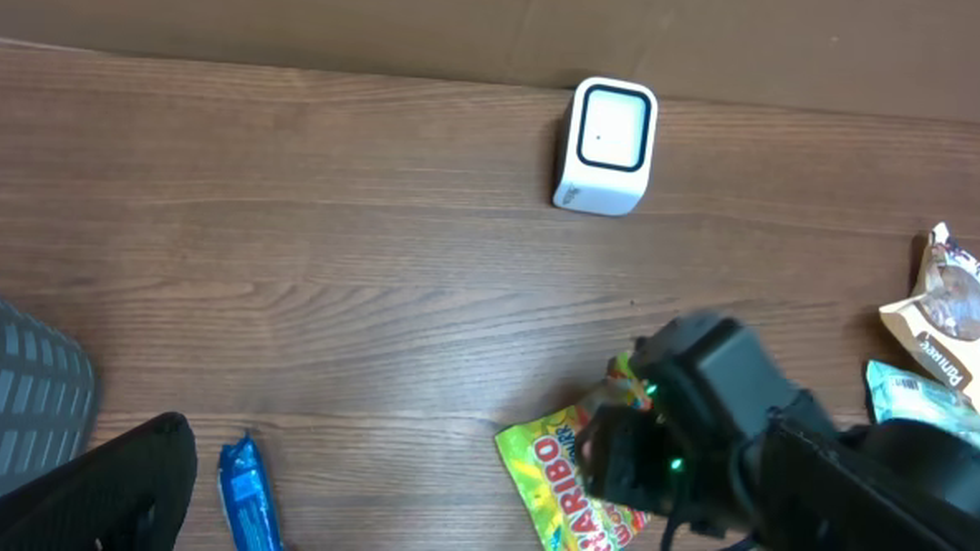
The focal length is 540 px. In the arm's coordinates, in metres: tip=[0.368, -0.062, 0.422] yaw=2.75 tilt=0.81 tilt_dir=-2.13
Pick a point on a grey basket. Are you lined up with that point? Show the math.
Grey basket: at (7, 394)
Where the gripper would land, going straight down: (391, 445)
Gap right in the picture ~ -0.238 m
Gap up in the picture ~ 0.027 m
Picture right, in the arm's axes = (cos(yaw), sin(yaw)) = (cos(2.75), sin(2.75)) = (-0.924, 0.382)
Picture up, in the arm's axes = (-sin(yaw), cos(yaw)) = (-0.382, -0.924)
Move = gap right * picture right + gap up * picture up = -0.238 * (-0.924, 0.382) + 0.027 * (-0.382, -0.924) = (0.210, -0.116) m
Goal = tip + move = (0.368, -0.062) + (0.210, -0.116) = (0.578, -0.178) m
Length of the move = sqrt(0.210**2 + (-0.116)**2) = 0.240 m
Lined up (within 0.02 m)? 0.240 >= 0.02, so no
